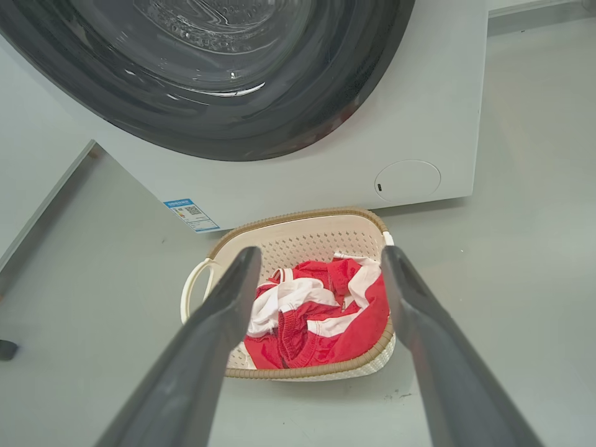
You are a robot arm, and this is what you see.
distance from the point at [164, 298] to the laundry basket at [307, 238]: 40 cm
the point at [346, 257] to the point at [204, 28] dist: 38 cm
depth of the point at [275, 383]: 47 cm
